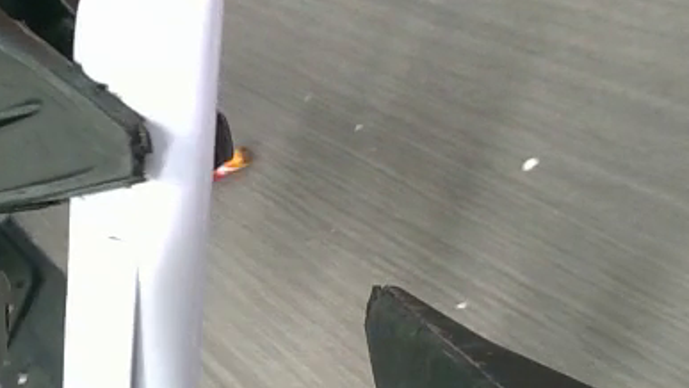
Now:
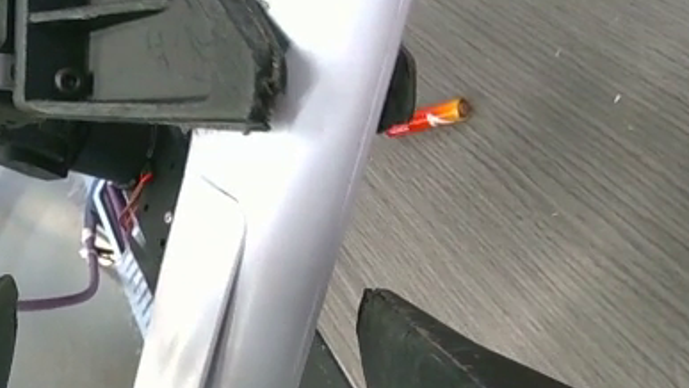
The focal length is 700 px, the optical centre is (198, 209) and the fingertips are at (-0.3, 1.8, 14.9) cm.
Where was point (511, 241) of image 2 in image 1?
[305, 260]
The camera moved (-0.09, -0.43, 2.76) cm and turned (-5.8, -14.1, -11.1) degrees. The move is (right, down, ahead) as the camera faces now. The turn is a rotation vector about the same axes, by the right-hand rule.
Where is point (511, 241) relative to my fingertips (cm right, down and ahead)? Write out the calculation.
In image 1: (305, 260)
Lens distortion: small, but there's too little parallax to triangulate reliably
Estimated depth ≈ 28.7 cm
Right of the camera = (x - centre x) * depth / focal length = (511 - 198) * 28.7 / 700 = 12.8 cm
Down from the camera = (y - centre y) * depth / focal length = (241 - 209) * 28.7 / 700 = 1.3 cm
Offset = (right, down, depth) - fingertips = (12.8, 1.3, 28.7) - (-0.3, 1.8, 14.9) = (13.1, -0.5, 13.8) cm
Between the fingers? no
